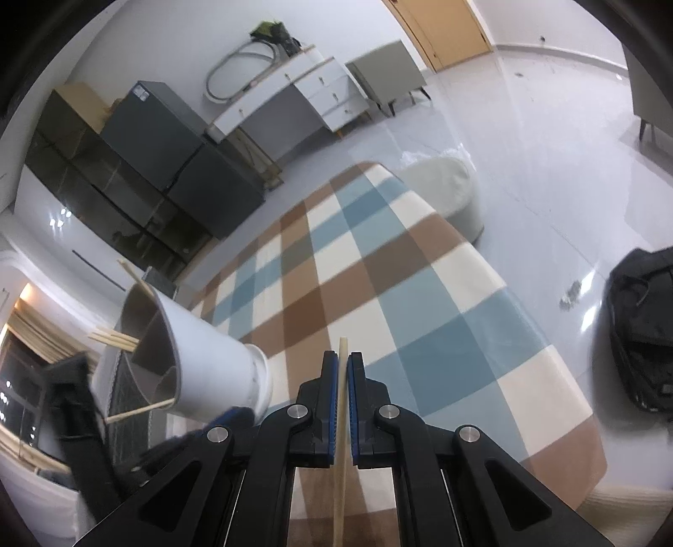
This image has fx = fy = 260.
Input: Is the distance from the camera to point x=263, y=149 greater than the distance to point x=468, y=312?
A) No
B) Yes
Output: B
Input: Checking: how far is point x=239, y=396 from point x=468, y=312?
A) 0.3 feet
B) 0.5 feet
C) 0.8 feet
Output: C
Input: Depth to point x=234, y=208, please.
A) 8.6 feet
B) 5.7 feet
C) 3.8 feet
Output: B
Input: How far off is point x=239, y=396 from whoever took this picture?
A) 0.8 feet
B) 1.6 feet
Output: A
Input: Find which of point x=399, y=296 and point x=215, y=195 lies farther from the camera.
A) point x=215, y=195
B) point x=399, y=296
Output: A
